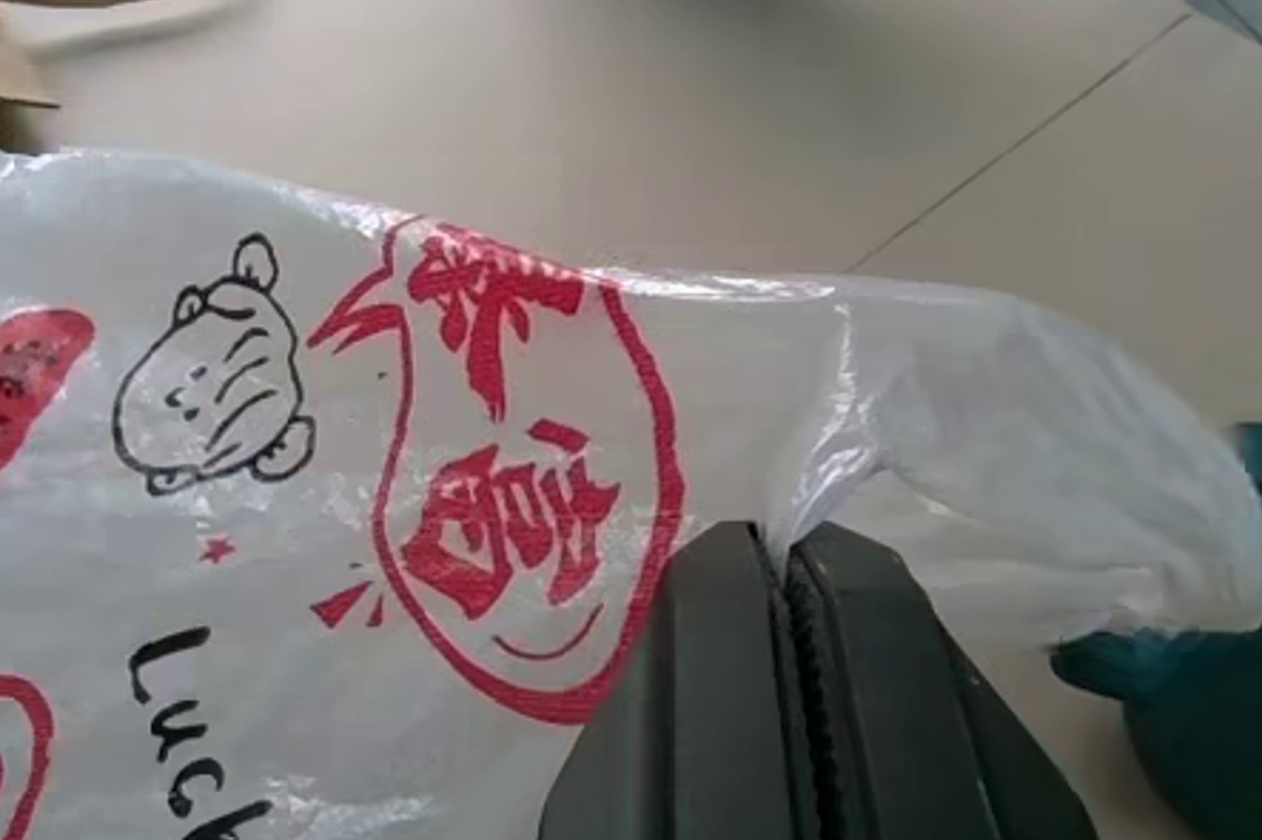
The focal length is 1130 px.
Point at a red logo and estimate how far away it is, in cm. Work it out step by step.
Location: (522, 351)
Endpoints: (375, 510), (673, 413)
Apparent size = √((673 - 375)² + (510 - 413)²) = 313 px
Real size ≈ 4.0 cm
Distance from the camera = focal length × real size / apparent size = 1130 × 4.0 / 313 = 14.4 cm
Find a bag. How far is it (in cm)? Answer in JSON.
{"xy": [212, 522], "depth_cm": 14.6}
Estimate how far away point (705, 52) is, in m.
0.378
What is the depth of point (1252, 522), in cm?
12.0
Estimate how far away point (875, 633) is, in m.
0.075
